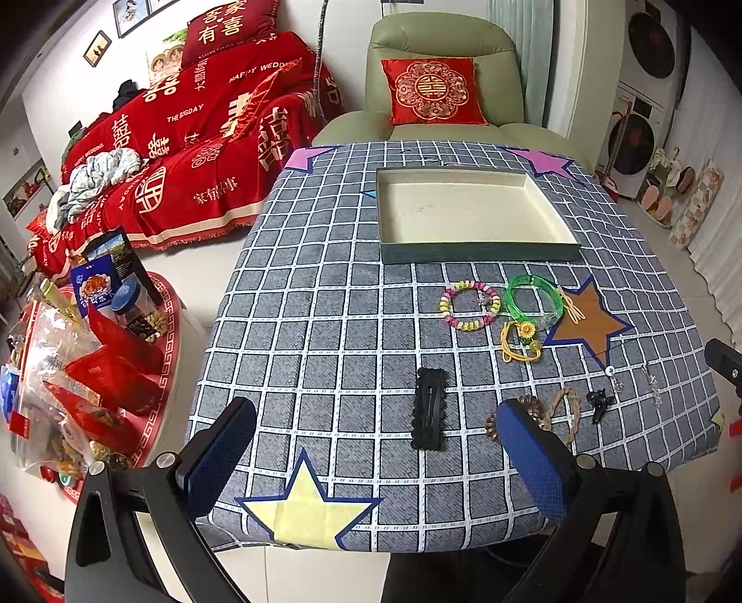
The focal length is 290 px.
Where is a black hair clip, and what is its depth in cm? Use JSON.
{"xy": [428, 421], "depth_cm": 24.5}
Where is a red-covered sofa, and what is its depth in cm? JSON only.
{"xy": [185, 153], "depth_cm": 103.4}
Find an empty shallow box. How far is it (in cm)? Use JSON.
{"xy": [469, 211], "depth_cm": 41.3}
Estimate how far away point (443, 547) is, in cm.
18.0
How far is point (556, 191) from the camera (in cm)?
46.1
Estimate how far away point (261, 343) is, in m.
0.31
